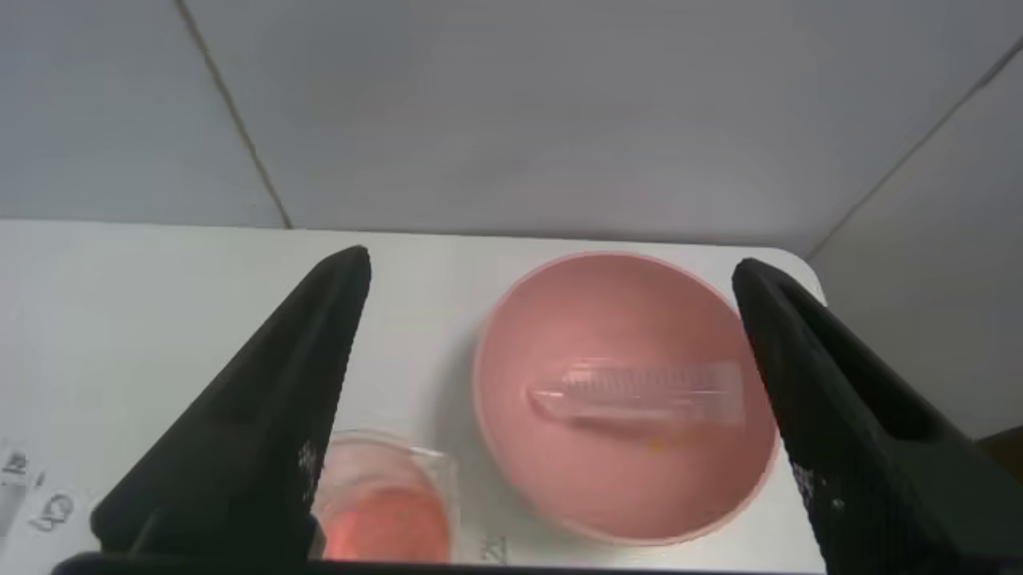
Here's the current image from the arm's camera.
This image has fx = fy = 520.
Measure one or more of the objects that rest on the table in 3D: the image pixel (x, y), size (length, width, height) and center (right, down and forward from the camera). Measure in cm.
1. pink bowl: [622, 309]; [14.4, 13.7, 6.8]; [5.7, 6.0, 28.5] cm

